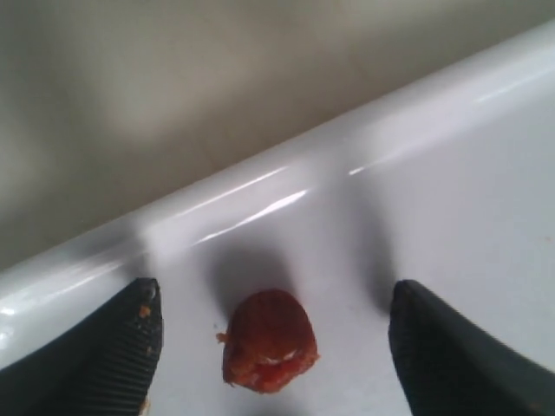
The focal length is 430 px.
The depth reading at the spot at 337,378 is 134mm.
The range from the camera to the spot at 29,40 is 125mm.
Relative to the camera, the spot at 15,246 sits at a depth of 130mm.
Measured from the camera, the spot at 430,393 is 95mm away.
